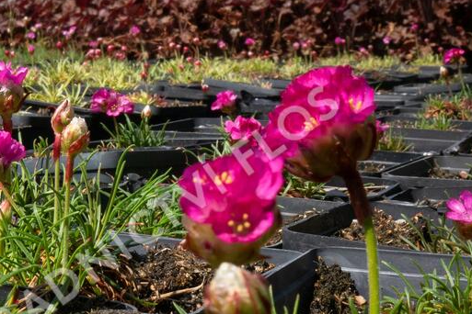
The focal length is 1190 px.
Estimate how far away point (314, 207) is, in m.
0.584
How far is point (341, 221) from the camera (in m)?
0.526
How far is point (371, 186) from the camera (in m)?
0.647
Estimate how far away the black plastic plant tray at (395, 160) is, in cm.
75.8
